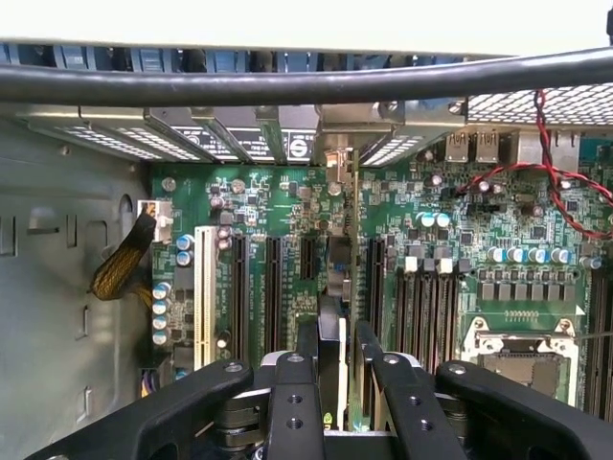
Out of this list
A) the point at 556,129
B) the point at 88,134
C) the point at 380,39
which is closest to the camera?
the point at 380,39

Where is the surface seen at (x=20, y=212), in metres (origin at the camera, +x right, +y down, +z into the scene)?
(-0.100, -0.008, 0.130)

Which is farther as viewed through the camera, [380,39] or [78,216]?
[78,216]

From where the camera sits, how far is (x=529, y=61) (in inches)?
2.99

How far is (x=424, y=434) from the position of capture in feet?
0.23

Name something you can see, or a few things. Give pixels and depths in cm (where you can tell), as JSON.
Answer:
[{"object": "CPU socket", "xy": [512, 350], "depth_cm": 23.4}, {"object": "black cable", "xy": [306, 80]}, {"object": "gpu", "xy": [332, 288]}, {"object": "green motherboard", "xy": [441, 192], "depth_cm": 23.0}]

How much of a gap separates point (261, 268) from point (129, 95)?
0.16 meters

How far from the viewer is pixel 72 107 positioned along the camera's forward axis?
115 millimetres

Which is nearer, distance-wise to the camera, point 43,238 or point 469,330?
point 43,238

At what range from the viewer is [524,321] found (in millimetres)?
235

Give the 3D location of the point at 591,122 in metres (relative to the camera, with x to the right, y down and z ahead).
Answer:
(0.143, -0.056, 0.186)

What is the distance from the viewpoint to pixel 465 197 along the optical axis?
230mm

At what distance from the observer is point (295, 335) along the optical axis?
23.3 cm

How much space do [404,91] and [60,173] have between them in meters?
0.14

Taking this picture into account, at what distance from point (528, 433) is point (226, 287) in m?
0.18

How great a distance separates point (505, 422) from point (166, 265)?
19.4 cm

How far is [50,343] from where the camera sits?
14.9 centimetres

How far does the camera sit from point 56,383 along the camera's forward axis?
154 millimetres
